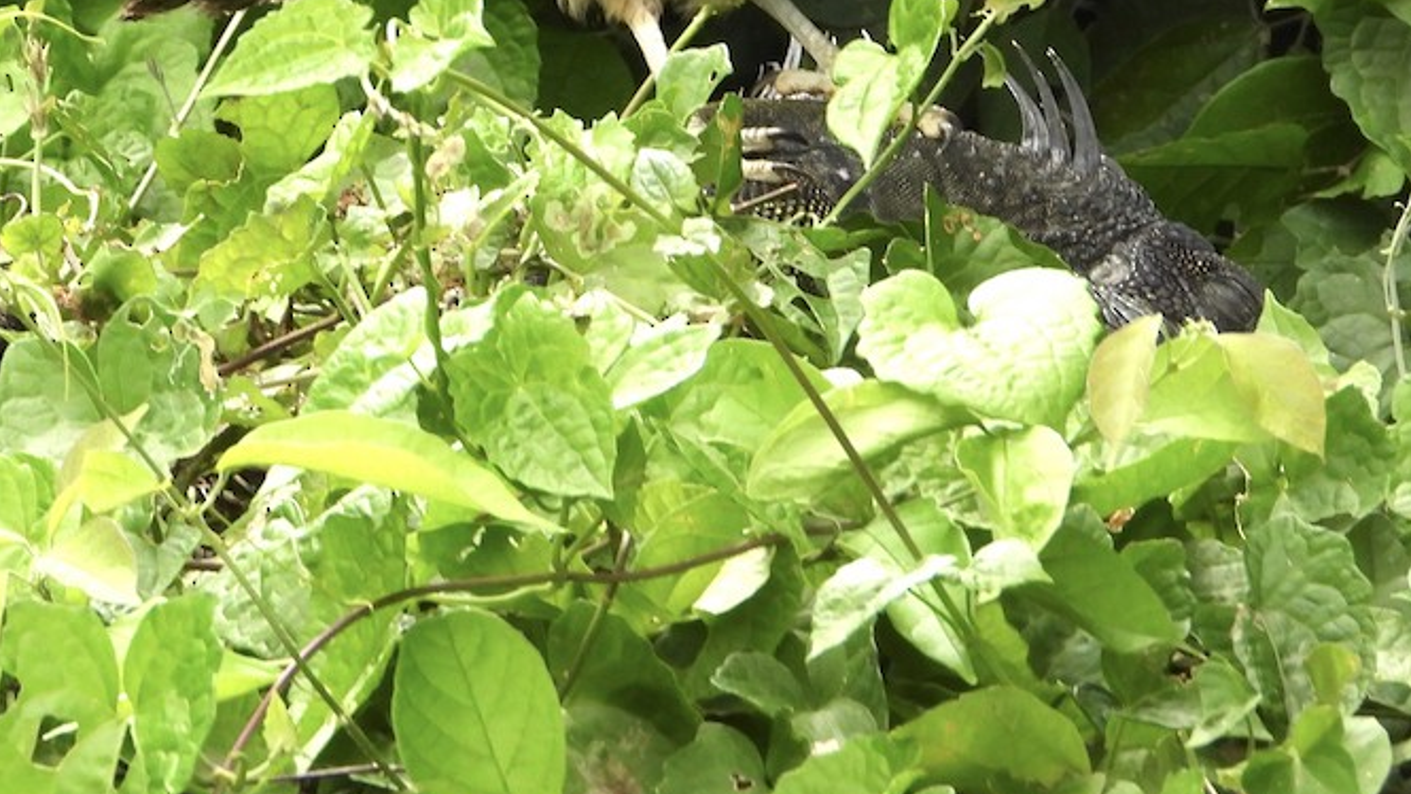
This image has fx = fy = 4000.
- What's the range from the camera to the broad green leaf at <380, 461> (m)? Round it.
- ~1.6 metres.
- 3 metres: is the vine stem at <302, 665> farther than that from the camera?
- No.
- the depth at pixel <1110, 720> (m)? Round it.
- ~1.6 metres.
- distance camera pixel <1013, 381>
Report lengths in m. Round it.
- ~1.6 metres.
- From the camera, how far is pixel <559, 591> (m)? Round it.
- ~1.6 metres.
